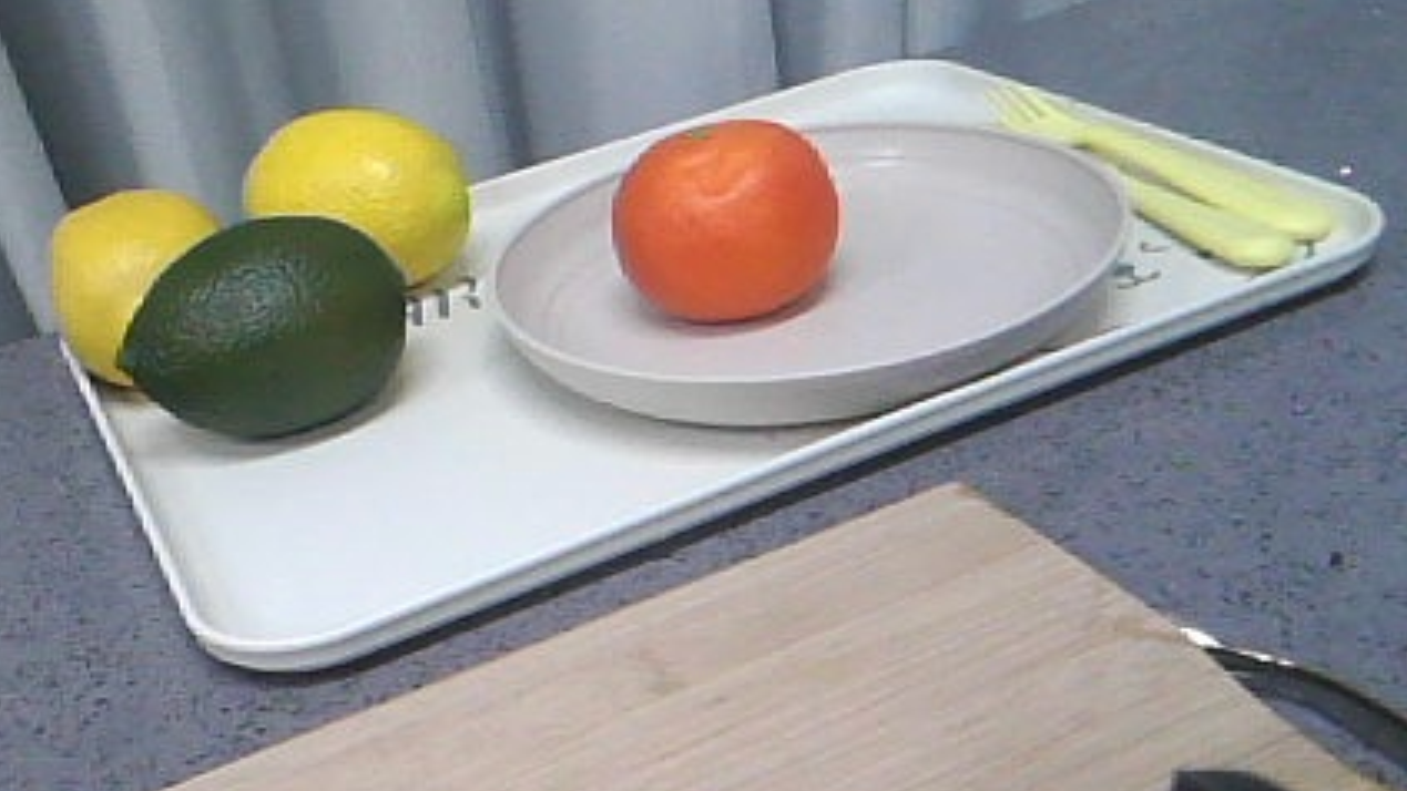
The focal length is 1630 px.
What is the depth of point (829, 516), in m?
0.42
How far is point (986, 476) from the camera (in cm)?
43.1
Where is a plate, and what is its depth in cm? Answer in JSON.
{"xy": [982, 237], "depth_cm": 54.8}
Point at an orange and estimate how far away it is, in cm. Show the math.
Location: (726, 214)
Edges: (613, 221), (836, 221)
Size in the image = 836 - 613 = 223 px
Physical size ~ 6.8 cm
Depth = focal length * physical size / size in the image = 1630 * 6.8 / 223 = 49.7 cm
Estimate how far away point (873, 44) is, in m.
0.73
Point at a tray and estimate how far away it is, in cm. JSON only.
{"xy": [327, 546], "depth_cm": 44.6}
